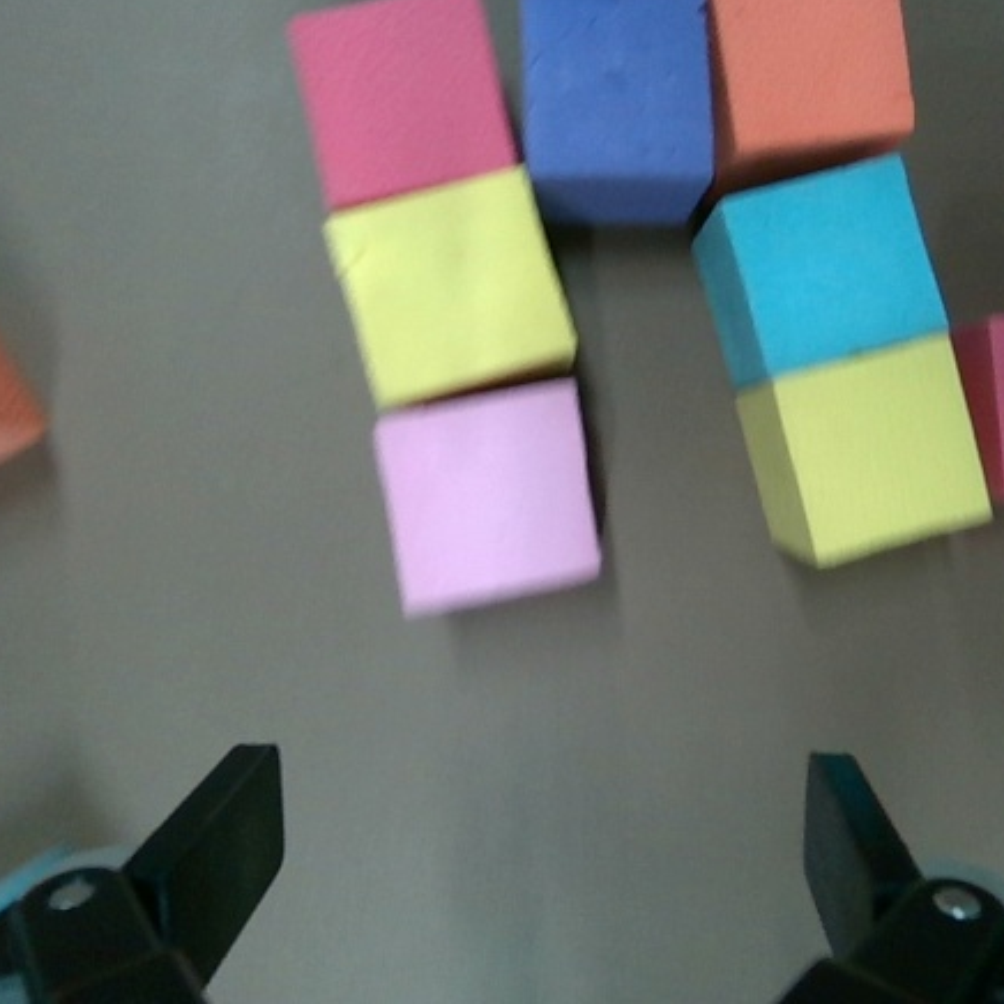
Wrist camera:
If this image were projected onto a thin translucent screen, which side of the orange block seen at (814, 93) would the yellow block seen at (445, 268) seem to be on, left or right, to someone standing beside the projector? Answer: left
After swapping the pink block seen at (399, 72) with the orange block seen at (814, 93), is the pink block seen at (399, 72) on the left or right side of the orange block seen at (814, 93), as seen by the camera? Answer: right
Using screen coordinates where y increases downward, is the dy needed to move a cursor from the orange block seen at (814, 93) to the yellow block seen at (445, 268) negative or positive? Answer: positive
